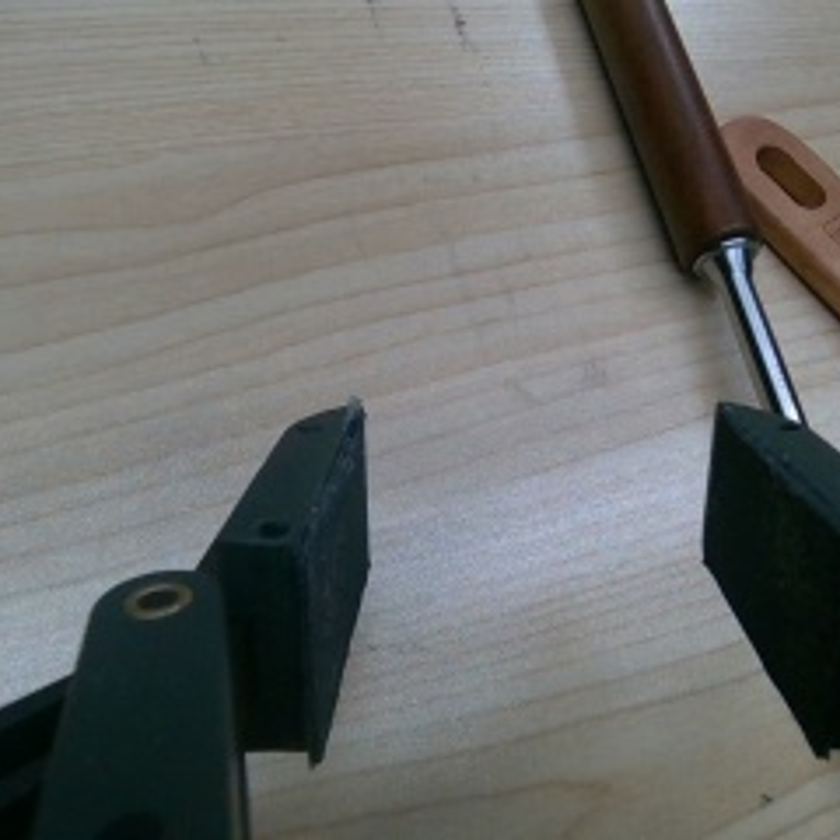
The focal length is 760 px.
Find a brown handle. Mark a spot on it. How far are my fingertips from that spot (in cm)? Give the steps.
Where the fingertips would meet: at (524, 470), depth ≈ 11.4 cm
Brown handle: at (645, 61), depth ≈ 17.6 cm
Ahead = object depth - fingertip depth = 17.6 - 11.4 = 6.2 cm
Right of the fingertips ≈ 3.4 cm
Down from the fingertips ≈ -9.1 cm
Straight-line distance = √(ahead² + right² + down²) = √(6.2² + 3.4² + (-9.1)²) = 11.5 cm
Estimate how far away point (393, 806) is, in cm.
11.7
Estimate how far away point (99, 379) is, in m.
0.138
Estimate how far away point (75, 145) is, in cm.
15.9
